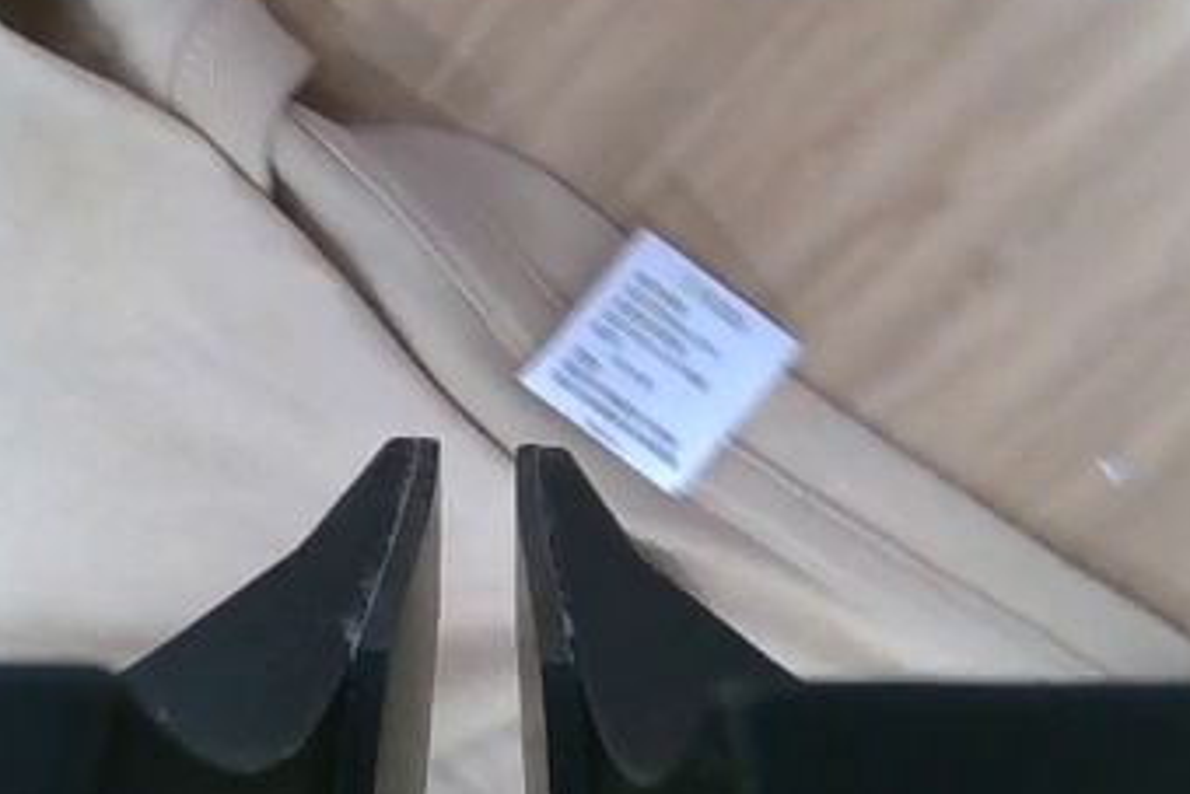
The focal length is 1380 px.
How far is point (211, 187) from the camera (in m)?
0.21
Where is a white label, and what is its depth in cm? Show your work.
Location: (666, 362)
Endpoints: (581, 302), (741, 426)
Size in the image = sqrt((741 - 581)^2 + (426 - 302)^2) = 202 px
True size: about 3.1 cm
Depth = focal length * true size / size in the image = 1380 * 3.1 / 202 = 21.2 cm
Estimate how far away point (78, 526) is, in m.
0.26
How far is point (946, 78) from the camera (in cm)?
18.6
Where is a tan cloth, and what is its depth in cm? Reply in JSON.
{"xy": [50, 320], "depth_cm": 22.9}
